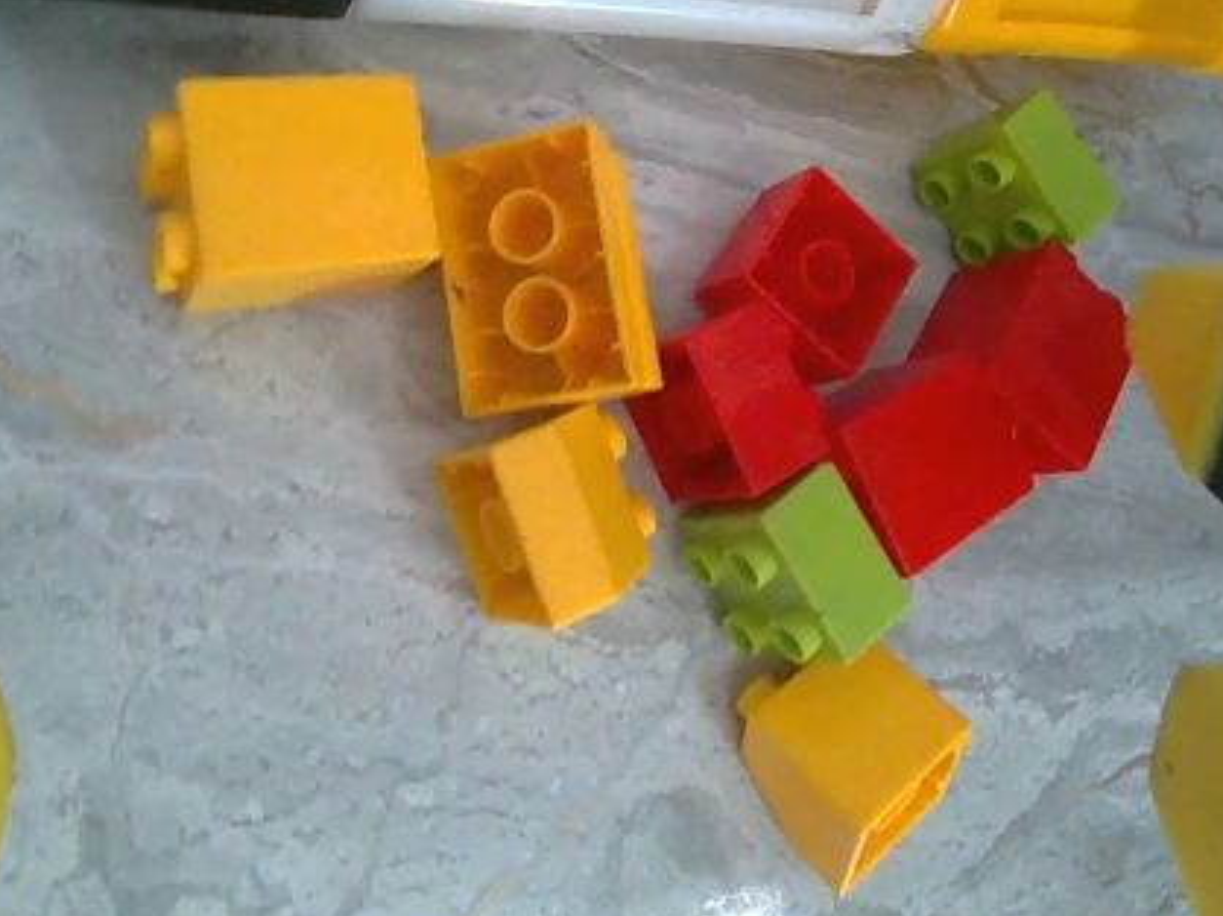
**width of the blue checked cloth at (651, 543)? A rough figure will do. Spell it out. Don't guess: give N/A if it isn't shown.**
N/A

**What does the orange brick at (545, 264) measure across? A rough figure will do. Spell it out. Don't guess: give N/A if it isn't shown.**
three centimetres

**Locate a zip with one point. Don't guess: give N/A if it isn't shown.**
N/A

